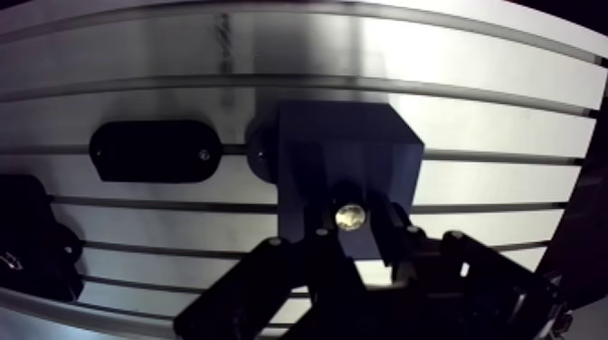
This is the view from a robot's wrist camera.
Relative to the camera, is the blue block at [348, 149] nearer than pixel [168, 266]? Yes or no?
yes
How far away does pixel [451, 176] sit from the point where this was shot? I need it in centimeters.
25.7 centimeters
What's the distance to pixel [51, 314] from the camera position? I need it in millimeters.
338 millimeters
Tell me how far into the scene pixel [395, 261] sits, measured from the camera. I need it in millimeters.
136 millimeters
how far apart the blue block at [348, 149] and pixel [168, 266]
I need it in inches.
8.5 inches
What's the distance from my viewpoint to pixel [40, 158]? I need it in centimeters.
24.4 centimeters
